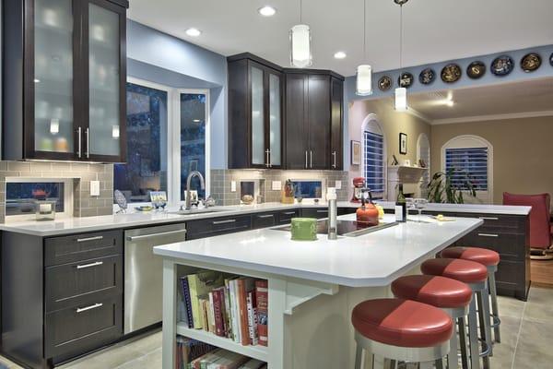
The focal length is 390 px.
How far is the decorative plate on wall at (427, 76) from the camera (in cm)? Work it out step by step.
Edges: (418, 76), (435, 76)
Physical size ≈ 21.7 cm
Size in the image = 435 − 418 = 17 px
Depth = focal length × physical size ÷ size in the image = 390 × 21.7 ÷ 17 = 497.8 cm
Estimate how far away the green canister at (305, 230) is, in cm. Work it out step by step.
Edges: (290, 229), (317, 229)
Physical size ≈ 13.6 cm
Size in the image = 317 − 290 = 27 px
Depth = focal length × physical size ÷ size in the image = 390 × 13.6 ÷ 27 = 196.4 cm
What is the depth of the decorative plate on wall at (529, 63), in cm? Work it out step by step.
Edges: (520, 62), (542, 62)
Physical size ≈ 24.2 cm
Size in the image = 542 − 520 = 22 px
Depth = focal length × physical size ÷ size in the image = 390 × 24.2 ÷ 22 = 429.0 cm
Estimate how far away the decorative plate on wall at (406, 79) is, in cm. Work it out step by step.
Edges: (406, 71), (406, 88)
Physical size ≈ 21.3 cm
Size in the image = 88 − 71 = 17 px
Depth = focal length × physical size ÷ size in the image = 390 × 21.3 ÷ 17 = 488.6 cm
